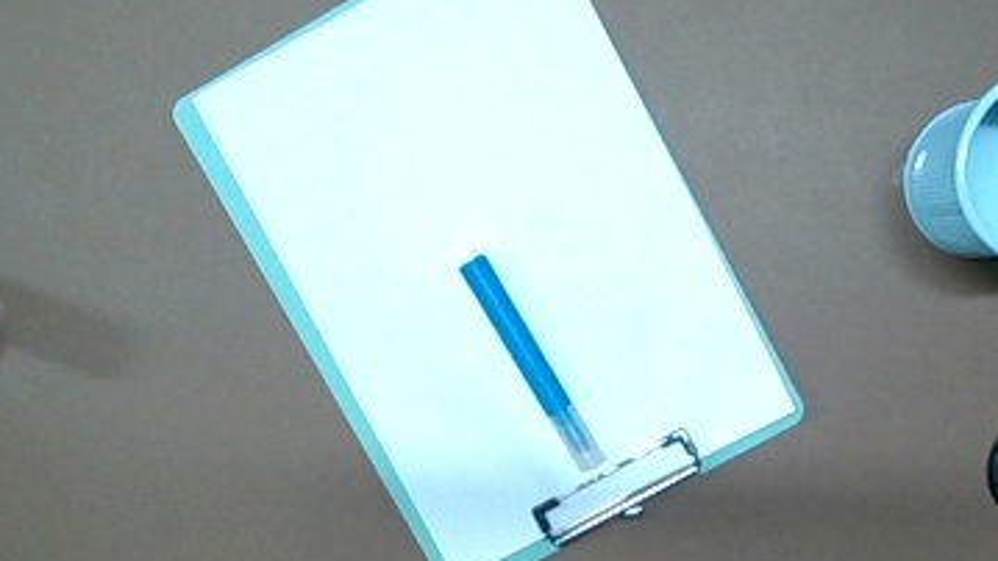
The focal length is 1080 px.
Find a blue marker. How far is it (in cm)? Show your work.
Pixel: (479, 273)
Edges: (472, 262), (594, 468)
Span in pixels = sqrt((594 - 472)^2 + (468 - 262)^2) = 239 px
Physical span: about 12.8 cm
Distance = focal length * physical span / span in pixels = 1080 * 12.8 / 239 = 57.8 cm
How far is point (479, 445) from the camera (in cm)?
59.0
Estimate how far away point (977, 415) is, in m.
0.584
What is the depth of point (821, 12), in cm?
55.8
